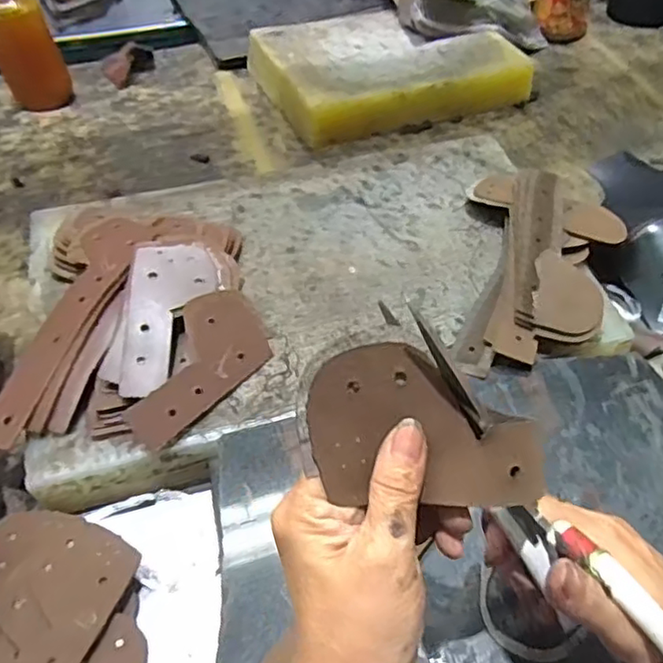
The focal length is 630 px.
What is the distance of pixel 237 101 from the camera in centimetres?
84.2

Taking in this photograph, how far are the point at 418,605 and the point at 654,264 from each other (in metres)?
0.464

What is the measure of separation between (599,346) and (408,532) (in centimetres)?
32.0

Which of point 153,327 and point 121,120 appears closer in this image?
point 153,327

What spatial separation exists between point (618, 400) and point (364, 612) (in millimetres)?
294

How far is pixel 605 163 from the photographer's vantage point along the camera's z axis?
28.29 inches

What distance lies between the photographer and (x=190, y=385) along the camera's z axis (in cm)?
45.1

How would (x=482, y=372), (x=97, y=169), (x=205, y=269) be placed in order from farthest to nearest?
(x=97, y=169) > (x=205, y=269) > (x=482, y=372)

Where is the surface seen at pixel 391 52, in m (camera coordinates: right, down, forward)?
(0.079, -0.338, 0.826)

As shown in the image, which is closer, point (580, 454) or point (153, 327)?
point (580, 454)

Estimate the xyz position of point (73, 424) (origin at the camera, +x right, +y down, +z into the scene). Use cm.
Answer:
(-17.6, 6.7, 45.8)

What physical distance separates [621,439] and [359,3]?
81.5cm

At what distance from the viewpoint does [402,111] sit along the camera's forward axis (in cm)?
78.8

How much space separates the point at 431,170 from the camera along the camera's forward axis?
0.641 m

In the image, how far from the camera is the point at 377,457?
0.772 ft

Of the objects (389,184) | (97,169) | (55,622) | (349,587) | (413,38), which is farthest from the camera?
(413,38)

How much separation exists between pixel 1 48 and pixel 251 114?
0.915ft

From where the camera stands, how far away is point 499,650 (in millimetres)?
320

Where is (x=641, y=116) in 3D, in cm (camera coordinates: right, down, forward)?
(38.1, -26.2, 77.3)

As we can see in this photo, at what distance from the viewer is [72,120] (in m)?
0.848

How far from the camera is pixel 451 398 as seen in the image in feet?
0.771

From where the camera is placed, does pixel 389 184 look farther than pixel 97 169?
No

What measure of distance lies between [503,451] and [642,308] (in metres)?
0.377
